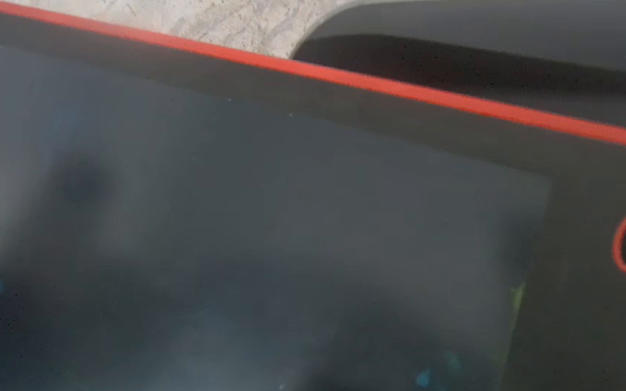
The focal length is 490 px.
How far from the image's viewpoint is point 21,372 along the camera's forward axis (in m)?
0.143

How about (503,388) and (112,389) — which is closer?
(503,388)

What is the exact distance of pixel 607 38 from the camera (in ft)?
0.329

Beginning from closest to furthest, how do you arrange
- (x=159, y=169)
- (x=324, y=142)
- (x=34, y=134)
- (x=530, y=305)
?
(x=530, y=305) < (x=324, y=142) < (x=159, y=169) < (x=34, y=134)

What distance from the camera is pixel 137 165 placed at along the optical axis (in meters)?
0.134

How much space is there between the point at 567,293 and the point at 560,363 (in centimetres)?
1.2

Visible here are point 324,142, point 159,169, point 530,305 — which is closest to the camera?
point 530,305

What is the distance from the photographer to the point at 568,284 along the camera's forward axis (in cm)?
8.0

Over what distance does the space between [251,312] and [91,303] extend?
4.7 cm

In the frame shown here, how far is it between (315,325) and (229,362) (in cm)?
2.3

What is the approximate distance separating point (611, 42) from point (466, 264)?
2.24 inches

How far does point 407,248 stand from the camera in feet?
0.317

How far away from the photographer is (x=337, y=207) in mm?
106

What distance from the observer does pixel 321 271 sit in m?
0.105

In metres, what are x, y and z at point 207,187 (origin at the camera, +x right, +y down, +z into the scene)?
(-0.024, -0.001, 0.123)

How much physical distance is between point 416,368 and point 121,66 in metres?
0.103

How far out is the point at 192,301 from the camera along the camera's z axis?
4.71 inches

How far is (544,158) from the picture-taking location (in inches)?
3.37

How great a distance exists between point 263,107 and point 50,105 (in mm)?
66

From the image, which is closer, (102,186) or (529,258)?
(529,258)

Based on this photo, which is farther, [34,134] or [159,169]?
[34,134]

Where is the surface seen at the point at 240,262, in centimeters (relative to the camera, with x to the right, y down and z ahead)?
(-1.6, 1.4, 11.5)

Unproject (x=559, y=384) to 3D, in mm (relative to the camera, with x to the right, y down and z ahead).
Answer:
(43, 31, 79)
